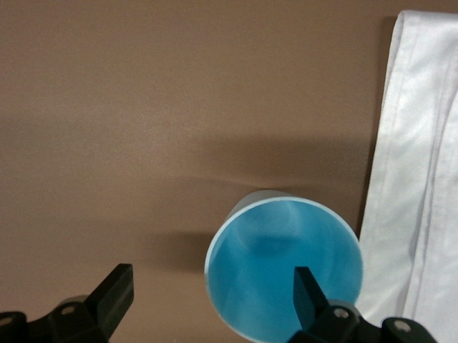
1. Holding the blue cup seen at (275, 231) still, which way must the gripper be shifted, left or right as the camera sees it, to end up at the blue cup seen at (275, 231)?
right
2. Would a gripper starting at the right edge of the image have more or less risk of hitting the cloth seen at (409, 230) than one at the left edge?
more
